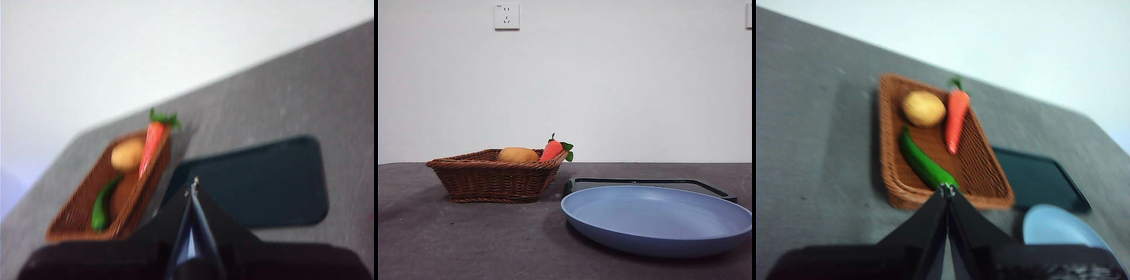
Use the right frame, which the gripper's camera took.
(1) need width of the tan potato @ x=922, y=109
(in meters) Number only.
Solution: 0.077
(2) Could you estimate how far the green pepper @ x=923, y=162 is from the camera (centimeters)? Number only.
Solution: 39.0
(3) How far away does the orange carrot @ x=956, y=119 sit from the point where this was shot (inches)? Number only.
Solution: 19.8
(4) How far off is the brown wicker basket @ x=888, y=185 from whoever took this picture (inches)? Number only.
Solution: 11.8
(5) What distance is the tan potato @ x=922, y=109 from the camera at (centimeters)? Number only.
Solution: 46.1
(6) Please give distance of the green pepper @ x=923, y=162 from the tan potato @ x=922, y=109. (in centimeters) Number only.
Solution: 11.3
